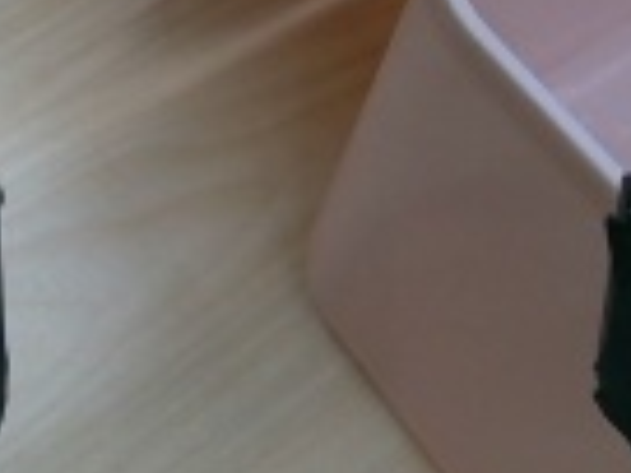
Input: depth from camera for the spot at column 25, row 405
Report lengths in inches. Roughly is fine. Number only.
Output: 9
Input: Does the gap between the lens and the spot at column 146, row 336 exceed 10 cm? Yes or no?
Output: yes
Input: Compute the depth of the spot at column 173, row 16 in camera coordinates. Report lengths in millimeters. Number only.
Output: 284
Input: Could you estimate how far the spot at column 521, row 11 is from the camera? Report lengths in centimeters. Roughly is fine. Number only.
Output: 23
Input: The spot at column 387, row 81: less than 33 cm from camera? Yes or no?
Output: yes
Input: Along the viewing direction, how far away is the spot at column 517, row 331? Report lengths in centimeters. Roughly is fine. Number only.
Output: 18
